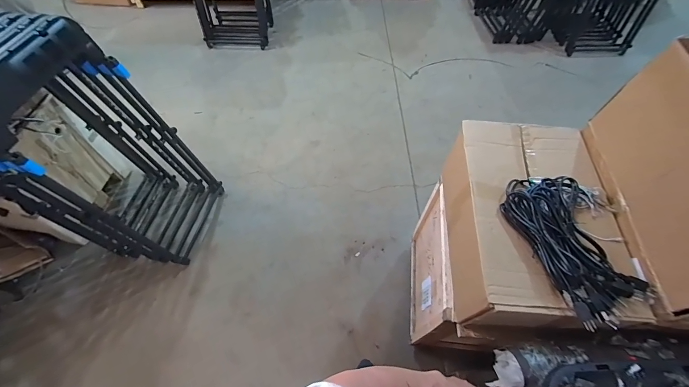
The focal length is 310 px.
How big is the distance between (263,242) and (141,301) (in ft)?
2.119

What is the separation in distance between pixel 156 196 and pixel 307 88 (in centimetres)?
131.8

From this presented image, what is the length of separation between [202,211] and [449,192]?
1.416 meters

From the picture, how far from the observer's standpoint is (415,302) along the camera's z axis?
4.587 ft

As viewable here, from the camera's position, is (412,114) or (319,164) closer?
(319,164)

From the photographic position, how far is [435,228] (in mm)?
1203

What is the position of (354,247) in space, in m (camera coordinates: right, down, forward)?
(0.055, 0.298, 1.723)

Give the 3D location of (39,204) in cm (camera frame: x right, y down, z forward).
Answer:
(-121.6, 4.5, 124.7)

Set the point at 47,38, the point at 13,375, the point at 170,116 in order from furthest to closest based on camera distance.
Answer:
the point at 170,116 > the point at 13,375 > the point at 47,38

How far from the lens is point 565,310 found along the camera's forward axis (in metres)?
0.648

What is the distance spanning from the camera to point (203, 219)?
1.800 m

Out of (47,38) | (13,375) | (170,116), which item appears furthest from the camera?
(170,116)

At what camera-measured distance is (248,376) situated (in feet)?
4.674

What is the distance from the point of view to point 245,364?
56.98 inches

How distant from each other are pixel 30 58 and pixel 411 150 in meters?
1.823

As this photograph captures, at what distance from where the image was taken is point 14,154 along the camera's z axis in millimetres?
937

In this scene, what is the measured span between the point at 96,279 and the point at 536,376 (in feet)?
6.425

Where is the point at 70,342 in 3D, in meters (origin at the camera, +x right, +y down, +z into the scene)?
(-1.315, 0.717, 1.504)

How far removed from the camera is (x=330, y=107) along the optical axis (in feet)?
7.573

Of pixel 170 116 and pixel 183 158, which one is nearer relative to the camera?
pixel 183 158

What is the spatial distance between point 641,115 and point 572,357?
21.65 inches

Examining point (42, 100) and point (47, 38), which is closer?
point (47, 38)

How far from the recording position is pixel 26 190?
1.122 meters
